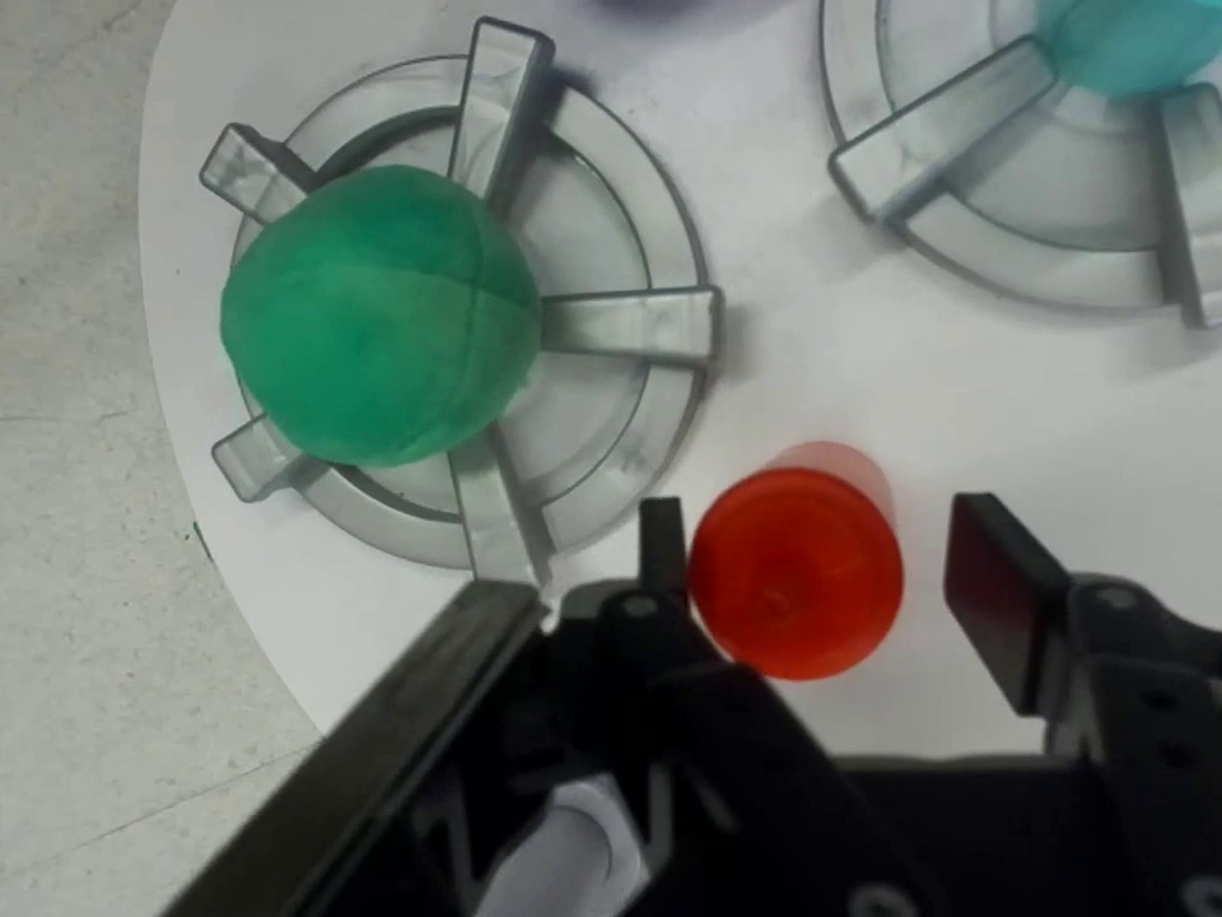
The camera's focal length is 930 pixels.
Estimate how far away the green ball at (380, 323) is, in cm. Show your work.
Physical size ≈ 6.1 cm
Edges: (264, 407), (508, 232)
Size in pixels = sqrt((508 - 264)^2 + (407 - 232)^2) = 300 px
Distance = focal length * physical size / size in pixels = 930 * 6.1 / 300 = 18.9 cm
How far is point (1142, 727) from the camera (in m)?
0.092
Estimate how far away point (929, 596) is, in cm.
23.5
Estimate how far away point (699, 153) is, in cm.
23.0
